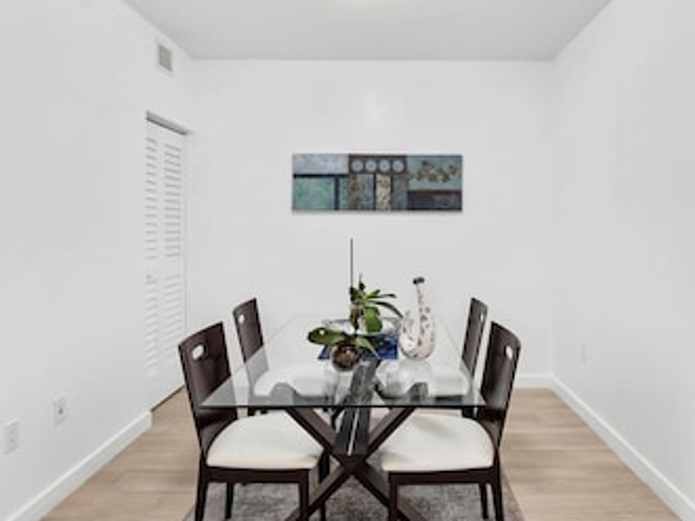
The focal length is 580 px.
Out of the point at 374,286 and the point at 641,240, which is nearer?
the point at 641,240

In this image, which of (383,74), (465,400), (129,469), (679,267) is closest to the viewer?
(465,400)

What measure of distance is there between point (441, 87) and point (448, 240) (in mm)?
1172

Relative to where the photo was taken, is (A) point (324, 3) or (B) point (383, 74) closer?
(A) point (324, 3)

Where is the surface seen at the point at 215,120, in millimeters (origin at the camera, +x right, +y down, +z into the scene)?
(-1012, -1081, 4371)

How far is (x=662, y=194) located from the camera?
267 centimetres

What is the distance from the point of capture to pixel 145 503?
2.70m

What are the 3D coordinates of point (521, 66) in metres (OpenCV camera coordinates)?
(1.34, -1.49, 4.34)

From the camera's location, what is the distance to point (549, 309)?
447cm

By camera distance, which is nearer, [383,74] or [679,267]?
[679,267]

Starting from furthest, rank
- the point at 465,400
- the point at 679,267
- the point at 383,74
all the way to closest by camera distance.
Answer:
the point at 383,74, the point at 679,267, the point at 465,400

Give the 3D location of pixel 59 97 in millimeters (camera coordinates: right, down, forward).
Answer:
(-1327, -757, 2625)

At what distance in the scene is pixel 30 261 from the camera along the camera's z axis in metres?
2.47

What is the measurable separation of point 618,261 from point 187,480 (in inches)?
101

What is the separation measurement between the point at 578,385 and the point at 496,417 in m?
2.03

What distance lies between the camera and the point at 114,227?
320 cm

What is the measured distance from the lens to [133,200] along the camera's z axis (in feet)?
11.2

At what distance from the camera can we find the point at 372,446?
84.7 inches

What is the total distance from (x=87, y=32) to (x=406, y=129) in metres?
2.33

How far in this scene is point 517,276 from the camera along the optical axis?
4.44 m

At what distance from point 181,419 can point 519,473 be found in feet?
6.88

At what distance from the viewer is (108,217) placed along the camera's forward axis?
10.3 feet

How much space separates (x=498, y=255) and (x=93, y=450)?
301 cm
